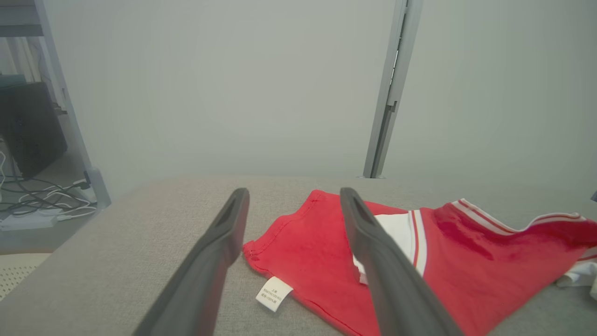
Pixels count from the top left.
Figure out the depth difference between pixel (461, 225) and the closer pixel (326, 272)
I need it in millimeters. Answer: About 39 millimeters.
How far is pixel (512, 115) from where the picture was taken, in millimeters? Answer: About 724 millimeters.
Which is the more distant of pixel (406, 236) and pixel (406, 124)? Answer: Pixel (406, 124).
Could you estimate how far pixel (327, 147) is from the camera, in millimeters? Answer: About 768 millimeters.
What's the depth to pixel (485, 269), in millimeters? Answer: About 261 millimeters.
